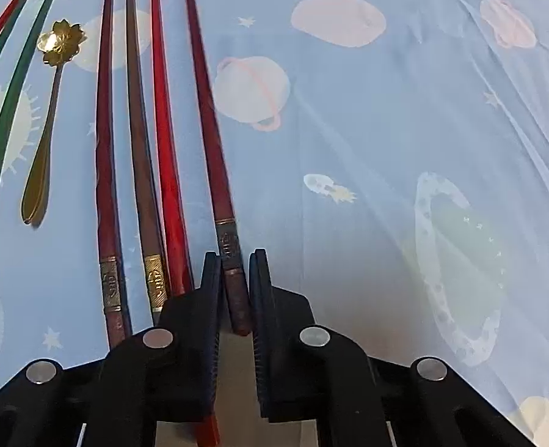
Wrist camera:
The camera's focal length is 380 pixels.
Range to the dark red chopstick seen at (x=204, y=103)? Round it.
15 cm
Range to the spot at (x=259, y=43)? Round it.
16 cm
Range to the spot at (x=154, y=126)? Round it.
15 cm
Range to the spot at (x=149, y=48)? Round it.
17 cm
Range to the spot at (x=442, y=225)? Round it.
13 cm
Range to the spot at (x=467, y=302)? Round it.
12 cm
